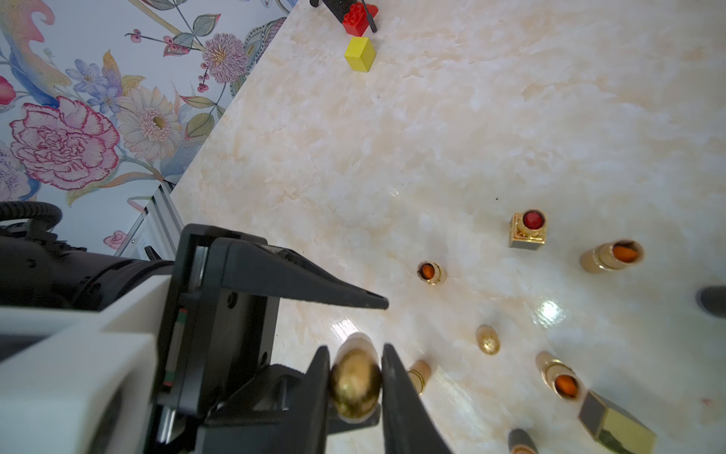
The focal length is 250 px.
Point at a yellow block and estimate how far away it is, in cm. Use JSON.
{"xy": [361, 52], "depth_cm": 34.8}
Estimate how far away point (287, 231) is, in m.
0.368
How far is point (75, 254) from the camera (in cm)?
15.5
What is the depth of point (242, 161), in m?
0.455
